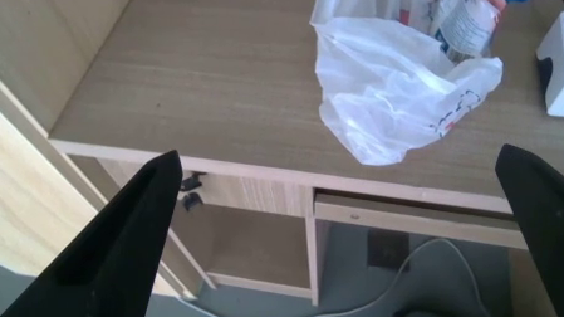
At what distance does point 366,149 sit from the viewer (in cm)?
40.7

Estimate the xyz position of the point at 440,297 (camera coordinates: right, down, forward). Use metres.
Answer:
(0.388, 0.342, 1.003)

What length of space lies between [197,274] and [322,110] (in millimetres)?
707

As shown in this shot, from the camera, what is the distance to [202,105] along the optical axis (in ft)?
1.660

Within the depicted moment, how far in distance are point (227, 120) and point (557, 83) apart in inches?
14.36

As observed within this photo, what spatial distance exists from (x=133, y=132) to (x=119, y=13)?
218mm

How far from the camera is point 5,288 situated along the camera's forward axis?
1129 millimetres

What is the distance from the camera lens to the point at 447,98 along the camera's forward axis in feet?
1.323

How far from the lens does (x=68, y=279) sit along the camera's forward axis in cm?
8.2

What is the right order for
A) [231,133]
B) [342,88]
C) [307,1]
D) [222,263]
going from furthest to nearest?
[222,263]
[307,1]
[231,133]
[342,88]

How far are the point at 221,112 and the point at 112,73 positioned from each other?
16.2 centimetres

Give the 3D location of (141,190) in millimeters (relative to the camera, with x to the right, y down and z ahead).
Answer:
(-35, 8, 105)

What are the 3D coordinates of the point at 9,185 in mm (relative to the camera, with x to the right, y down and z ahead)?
(-379, 38, 594)

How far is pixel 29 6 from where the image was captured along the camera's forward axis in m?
0.452

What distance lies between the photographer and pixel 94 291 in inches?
3.09

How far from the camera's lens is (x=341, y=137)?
426mm

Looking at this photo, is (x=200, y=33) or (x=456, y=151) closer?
(x=456, y=151)

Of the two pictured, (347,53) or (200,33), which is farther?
(200,33)

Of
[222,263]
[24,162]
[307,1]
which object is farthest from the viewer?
[222,263]

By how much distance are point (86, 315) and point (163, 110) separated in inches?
17.81

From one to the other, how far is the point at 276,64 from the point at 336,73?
120mm

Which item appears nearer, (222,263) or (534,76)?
(534,76)

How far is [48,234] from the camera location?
29.42 inches
